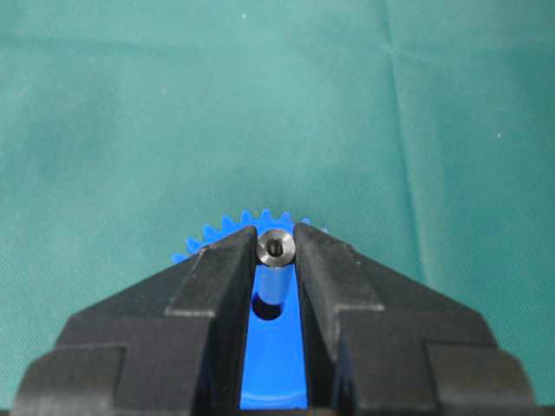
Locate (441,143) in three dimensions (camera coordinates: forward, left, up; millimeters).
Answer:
(286, -85, 37)

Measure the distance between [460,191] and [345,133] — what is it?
0.208 feet

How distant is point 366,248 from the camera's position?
26.3 cm

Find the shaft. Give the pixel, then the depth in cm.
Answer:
[275,246], 16.2 cm

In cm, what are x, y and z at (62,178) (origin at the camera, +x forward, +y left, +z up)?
(25.8, 9.7, 1.7)

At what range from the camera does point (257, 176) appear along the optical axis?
0.269m

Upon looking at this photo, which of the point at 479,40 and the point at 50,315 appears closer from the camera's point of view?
the point at 50,315

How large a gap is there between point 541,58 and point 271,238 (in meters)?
0.231

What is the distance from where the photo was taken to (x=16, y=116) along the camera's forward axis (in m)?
0.265

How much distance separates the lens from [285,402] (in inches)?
7.77

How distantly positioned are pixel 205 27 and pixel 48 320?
0.164 metres

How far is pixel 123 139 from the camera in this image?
26.8cm

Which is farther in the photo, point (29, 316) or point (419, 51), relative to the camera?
point (419, 51)

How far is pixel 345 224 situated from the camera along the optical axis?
266mm

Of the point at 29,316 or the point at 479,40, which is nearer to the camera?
the point at 29,316

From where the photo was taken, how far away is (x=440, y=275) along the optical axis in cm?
26.2

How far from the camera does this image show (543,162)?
0.288m

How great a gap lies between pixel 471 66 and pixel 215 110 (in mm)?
140
